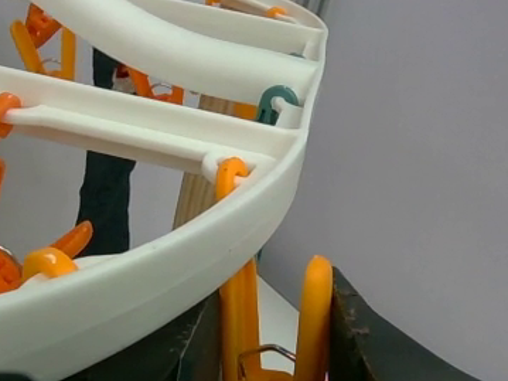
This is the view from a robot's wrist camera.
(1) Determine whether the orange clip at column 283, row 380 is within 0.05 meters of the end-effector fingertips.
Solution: yes
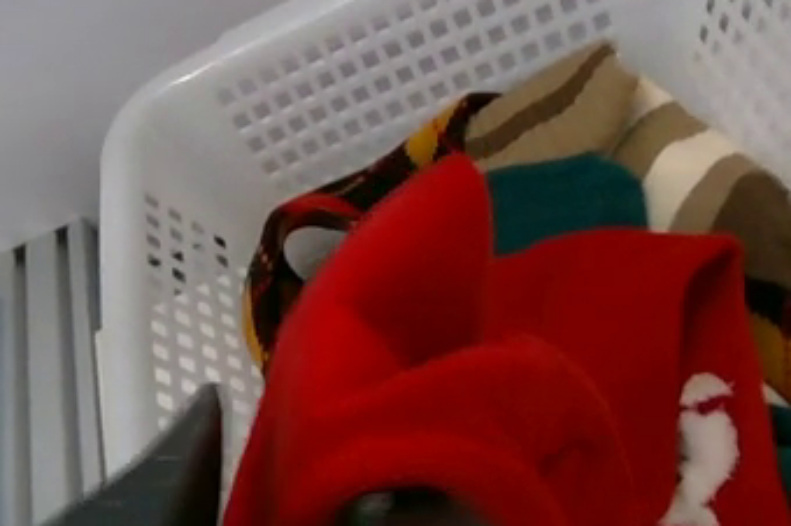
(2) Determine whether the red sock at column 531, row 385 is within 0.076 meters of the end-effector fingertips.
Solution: yes
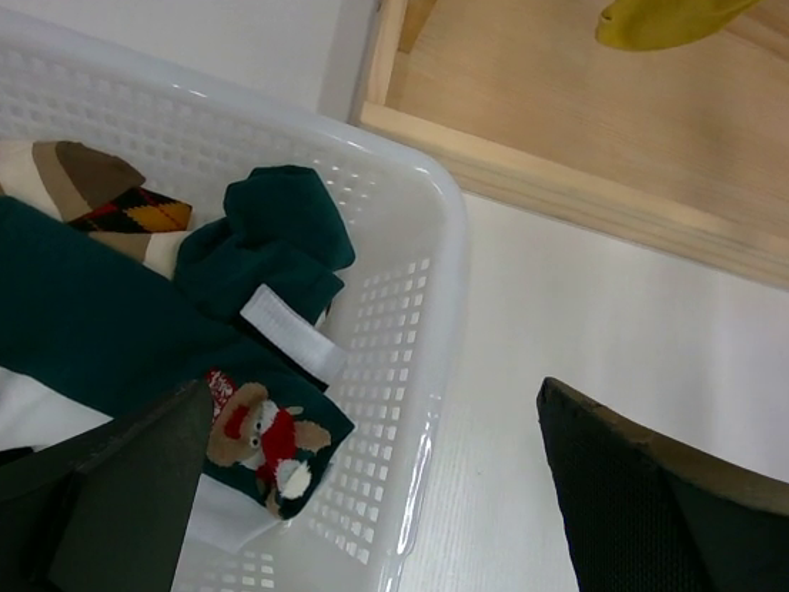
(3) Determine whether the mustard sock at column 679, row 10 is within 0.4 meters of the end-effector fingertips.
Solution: yes
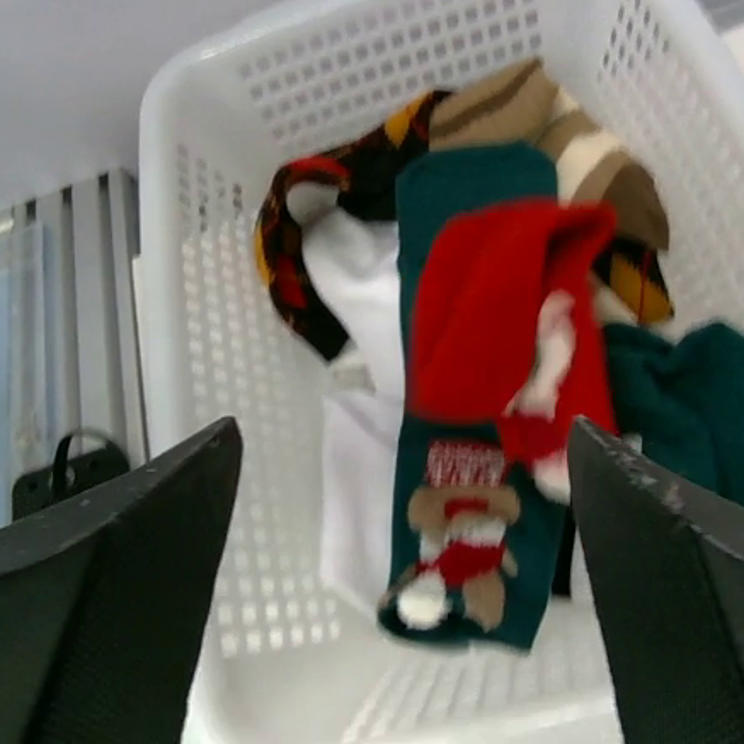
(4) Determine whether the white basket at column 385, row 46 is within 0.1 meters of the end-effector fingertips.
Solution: no
